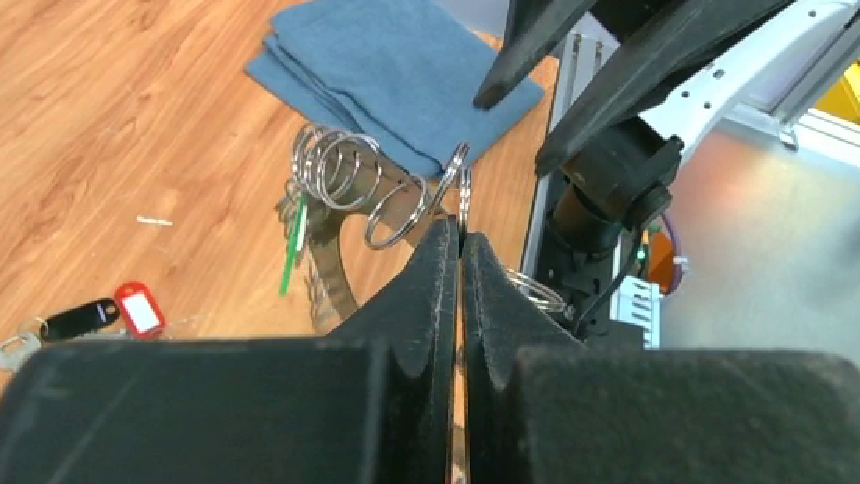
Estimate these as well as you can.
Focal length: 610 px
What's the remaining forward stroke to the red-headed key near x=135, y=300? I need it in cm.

12 cm forward.

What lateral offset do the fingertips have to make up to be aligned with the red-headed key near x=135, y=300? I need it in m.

Estimate: 0.24 m to the left.

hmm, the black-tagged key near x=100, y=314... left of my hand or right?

From what I can see, left.

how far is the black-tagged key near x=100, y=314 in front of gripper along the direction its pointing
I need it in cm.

10 cm in the pointing direction.

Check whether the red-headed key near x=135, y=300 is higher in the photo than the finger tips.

No.

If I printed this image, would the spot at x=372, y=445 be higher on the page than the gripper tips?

No.

